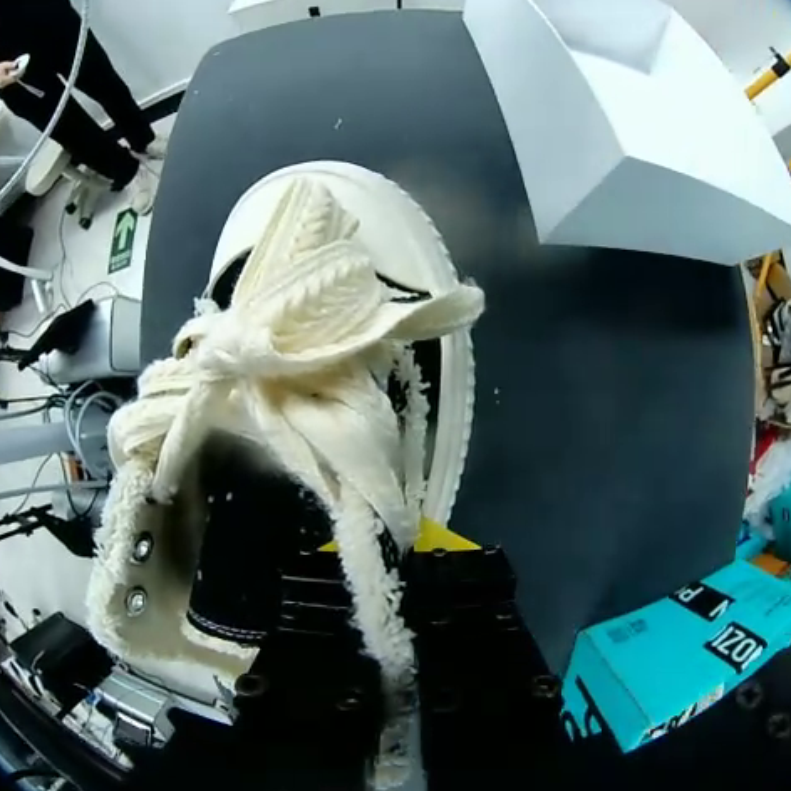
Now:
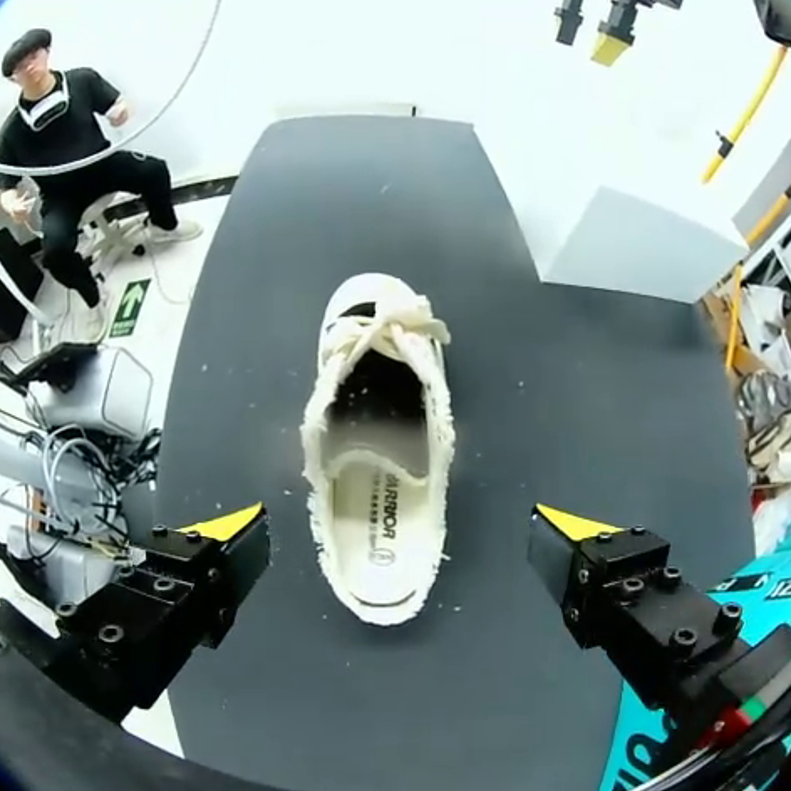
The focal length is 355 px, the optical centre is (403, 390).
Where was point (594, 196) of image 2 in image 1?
[617, 173]
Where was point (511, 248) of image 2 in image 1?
[506, 198]
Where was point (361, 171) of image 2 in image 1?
[313, 102]
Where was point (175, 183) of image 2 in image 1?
[144, 104]
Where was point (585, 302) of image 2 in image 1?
[595, 273]
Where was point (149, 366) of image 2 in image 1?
hidden
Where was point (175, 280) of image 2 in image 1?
hidden
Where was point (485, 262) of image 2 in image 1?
[468, 222]
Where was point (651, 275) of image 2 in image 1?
[683, 245]
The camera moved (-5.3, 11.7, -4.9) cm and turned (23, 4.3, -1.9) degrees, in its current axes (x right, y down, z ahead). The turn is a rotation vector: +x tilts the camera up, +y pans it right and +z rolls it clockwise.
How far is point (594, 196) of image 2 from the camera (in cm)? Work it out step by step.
Same point in image 1: (617, 173)
Lens distortion: too large to triangulate
Estimated depth ≈ 24.3 cm
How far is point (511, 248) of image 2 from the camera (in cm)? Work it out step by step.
Same point in image 1: (506, 198)
Lens distortion: too large to triangulate
Estimated depth ≈ 37.3 cm
